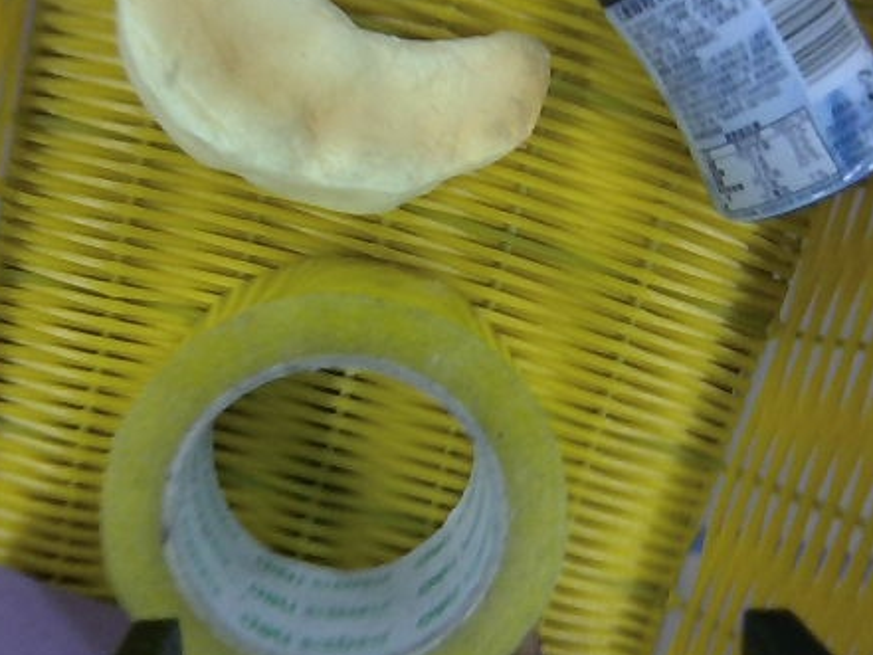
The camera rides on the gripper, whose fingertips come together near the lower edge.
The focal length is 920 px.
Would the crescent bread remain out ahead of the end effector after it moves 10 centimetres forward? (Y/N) N
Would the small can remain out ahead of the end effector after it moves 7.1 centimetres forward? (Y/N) N
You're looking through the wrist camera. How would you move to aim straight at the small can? 6.5 centimetres right and 11.3 centimetres up
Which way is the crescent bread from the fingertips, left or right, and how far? 3.1 centimetres left
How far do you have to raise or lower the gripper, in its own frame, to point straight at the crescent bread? 10.7 centimetres up
